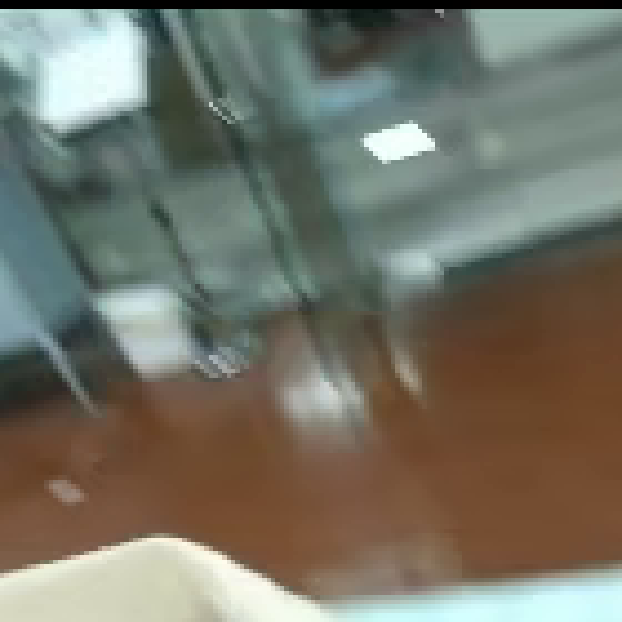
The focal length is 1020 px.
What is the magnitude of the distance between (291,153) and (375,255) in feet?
1.318

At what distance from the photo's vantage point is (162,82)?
9.695 ft

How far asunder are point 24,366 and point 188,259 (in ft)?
2.188

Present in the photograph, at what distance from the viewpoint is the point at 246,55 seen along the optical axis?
2.919m

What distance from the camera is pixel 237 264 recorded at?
10.432ft

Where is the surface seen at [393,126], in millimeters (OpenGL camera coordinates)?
(230, 518, -2997)

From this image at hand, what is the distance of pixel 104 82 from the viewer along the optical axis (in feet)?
9.267

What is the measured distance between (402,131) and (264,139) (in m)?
0.393

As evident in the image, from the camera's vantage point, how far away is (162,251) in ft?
10.421

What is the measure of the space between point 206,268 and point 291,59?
26.46 inches

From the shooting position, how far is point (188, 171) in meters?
3.058

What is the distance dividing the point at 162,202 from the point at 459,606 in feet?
7.653

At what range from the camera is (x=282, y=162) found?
9.946 feet

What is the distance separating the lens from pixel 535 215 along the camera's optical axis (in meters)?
3.080

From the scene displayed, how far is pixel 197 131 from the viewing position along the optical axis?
3.005 m

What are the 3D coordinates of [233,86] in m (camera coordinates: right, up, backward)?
(-0.220, 0.624, -2.947)

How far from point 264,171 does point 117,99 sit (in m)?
0.467

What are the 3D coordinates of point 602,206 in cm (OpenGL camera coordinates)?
(83.5, 29.4, -304.8)
